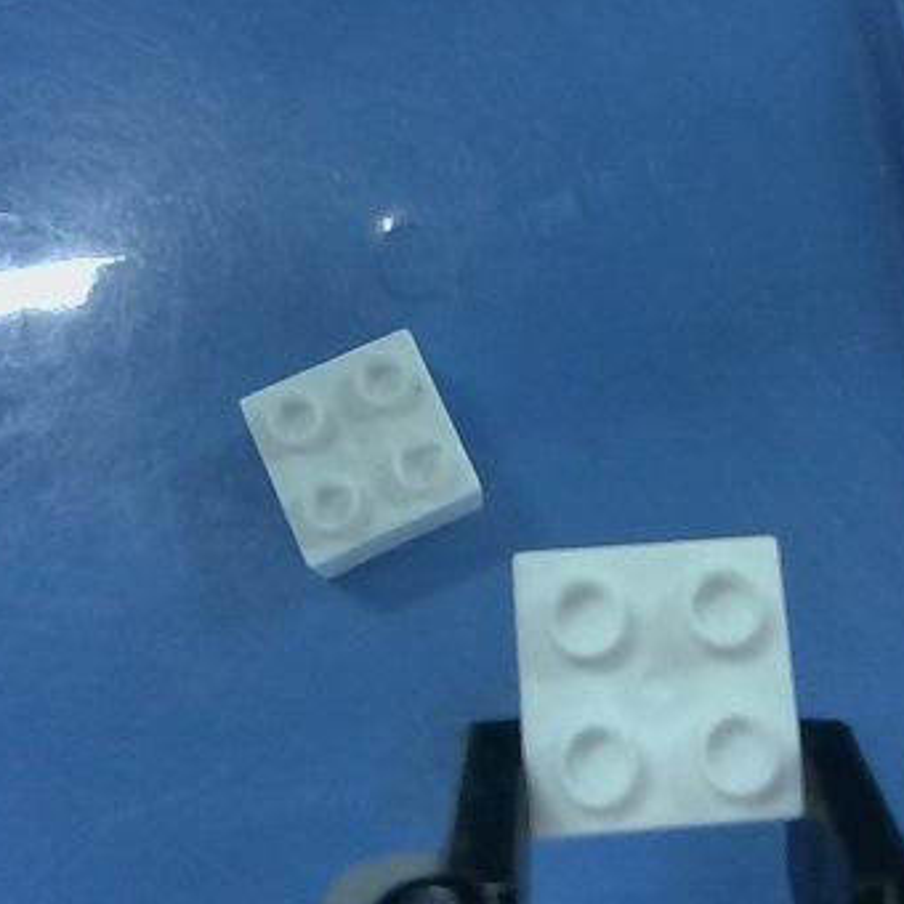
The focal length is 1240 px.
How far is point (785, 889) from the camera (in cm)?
21.4
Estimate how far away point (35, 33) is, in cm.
25.2
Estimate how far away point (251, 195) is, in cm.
24.4
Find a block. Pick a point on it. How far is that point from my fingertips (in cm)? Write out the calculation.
Where the fingertips would meet: at (657, 799), depth ≈ 16.0 cm
Block: at (658, 705), depth ≈ 14.5 cm
Forward = object depth - fingertip depth = 14.5 - 16.0 = -1.5 cm
Right of the fingertips ≈ -0.1 cm
Down from the fingertips ≈ -1.6 cm
Total distance = sqrt(forward^2 + right^2 + down^2) = sqrt((-1.5)^2 + (-0.1)^2 + (-1.6)^2) = 2.2 cm
